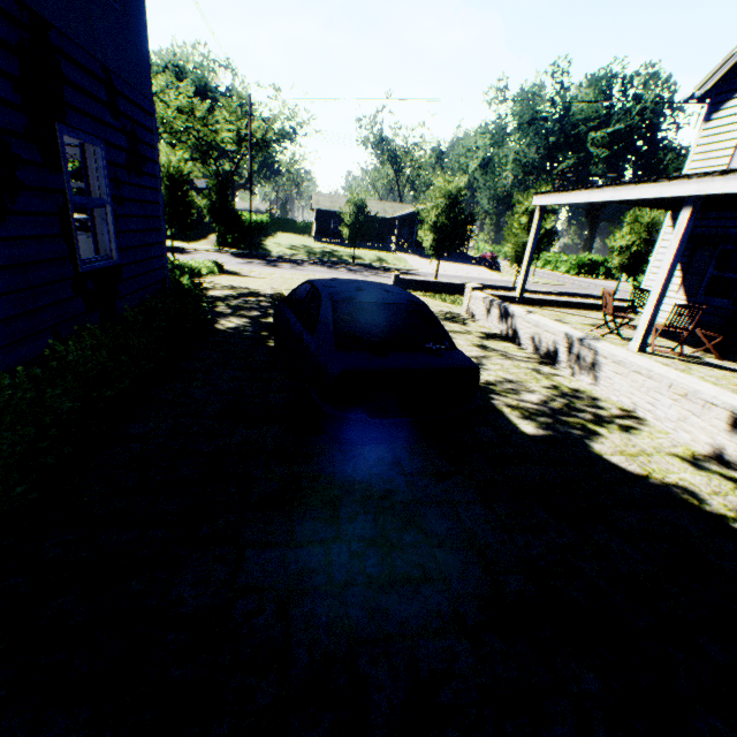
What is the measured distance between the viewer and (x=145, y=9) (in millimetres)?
6012

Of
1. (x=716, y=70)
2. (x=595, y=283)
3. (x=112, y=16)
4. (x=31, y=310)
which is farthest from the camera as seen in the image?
(x=595, y=283)

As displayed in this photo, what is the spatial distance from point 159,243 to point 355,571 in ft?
22.9

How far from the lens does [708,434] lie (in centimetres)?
505

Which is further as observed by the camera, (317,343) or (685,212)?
(685,212)

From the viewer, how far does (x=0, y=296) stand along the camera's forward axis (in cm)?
336

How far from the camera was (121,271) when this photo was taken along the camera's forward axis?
5594mm

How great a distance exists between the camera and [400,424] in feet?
12.3

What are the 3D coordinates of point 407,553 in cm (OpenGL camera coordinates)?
(31, -147, -294)

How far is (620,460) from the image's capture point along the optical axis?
15.3ft

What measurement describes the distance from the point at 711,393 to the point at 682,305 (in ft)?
11.9

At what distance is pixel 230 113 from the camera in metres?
32.1

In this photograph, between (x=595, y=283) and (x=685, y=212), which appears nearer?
(x=685, y=212)

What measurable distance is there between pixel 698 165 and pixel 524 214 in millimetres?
14382

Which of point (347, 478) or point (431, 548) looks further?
point (347, 478)

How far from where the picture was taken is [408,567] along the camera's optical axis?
2.81 metres

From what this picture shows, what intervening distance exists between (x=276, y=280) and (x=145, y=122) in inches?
523

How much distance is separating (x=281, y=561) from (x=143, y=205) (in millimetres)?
6325

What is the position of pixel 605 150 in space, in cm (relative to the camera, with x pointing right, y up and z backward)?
(4552, 4197, -7088)

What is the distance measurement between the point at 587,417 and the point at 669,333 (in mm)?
7451

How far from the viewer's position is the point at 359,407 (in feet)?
11.9

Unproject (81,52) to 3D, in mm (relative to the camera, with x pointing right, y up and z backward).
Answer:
(-3411, 3753, -4375)

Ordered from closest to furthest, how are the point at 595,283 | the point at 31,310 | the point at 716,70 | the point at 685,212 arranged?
the point at 31,310 → the point at 685,212 → the point at 716,70 → the point at 595,283
